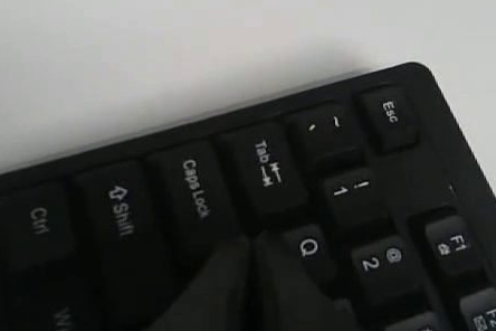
Query: How far is the keyboard at (x=55, y=293) laterally from where the fingertips are?
[1] 4 centimetres left
[2] 4 centimetres right
Result: [1]
Query: Tell me how far into the scene the keyboard at (x=55, y=293) sits, measured from the camera.
[1] 13 centimetres
[2] 59 centimetres
[3] 6 centimetres
[4] 27 centimetres
Result: [1]
